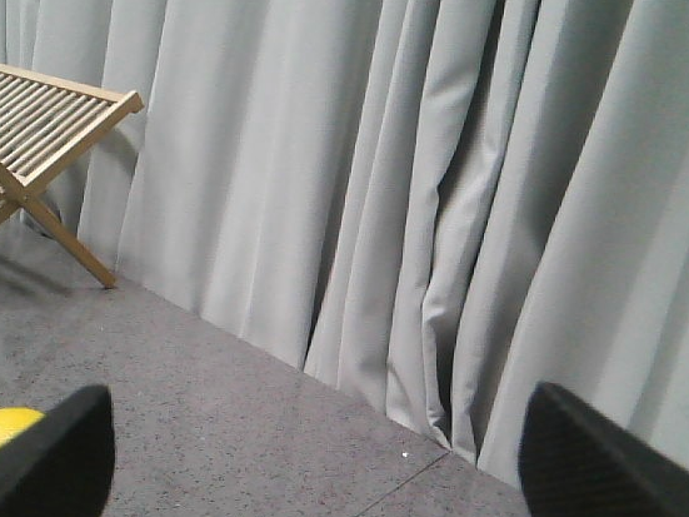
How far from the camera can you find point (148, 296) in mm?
873

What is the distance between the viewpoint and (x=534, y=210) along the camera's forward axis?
560mm

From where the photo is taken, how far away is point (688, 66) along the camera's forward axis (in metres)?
0.507

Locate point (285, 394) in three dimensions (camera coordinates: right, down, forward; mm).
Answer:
(-64, 149, 667)

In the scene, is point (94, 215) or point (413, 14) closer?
point (413, 14)

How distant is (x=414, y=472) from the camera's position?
0.574 meters

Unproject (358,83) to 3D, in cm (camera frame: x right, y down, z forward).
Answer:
(1.6, -20.0, 70.2)

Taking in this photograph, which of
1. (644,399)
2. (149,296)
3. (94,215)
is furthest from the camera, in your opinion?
(94,215)

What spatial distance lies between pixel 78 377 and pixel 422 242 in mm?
369

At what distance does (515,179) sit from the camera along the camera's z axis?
1.812 feet

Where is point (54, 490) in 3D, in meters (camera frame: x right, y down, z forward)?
(-0.042, 0.034, 0.089)

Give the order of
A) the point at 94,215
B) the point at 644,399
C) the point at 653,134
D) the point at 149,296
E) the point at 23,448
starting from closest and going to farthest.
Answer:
the point at 23,448 → the point at 653,134 → the point at 644,399 → the point at 149,296 → the point at 94,215

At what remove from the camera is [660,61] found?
50.4cm

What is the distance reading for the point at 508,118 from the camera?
55.9cm

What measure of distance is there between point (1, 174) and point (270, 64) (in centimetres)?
33.8

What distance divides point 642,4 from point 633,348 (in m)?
0.287

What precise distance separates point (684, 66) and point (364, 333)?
38.4 centimetres

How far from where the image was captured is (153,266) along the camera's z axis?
34.65 inches

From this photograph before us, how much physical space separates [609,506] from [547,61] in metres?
0.506

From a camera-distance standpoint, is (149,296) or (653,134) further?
(149,296)

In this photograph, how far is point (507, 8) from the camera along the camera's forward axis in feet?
1.841

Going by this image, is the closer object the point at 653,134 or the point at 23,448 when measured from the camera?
the point at 23,448

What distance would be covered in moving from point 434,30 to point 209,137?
342 millimetres
